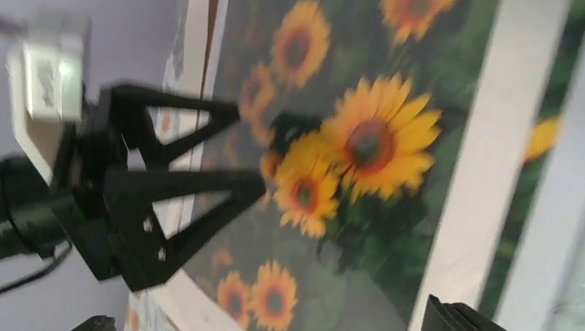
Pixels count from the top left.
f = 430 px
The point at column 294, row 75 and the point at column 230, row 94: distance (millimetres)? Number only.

81

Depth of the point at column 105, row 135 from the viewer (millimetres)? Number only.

229

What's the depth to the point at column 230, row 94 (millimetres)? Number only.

344

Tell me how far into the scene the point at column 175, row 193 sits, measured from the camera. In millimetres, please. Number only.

203

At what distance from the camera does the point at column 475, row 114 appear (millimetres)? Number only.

183

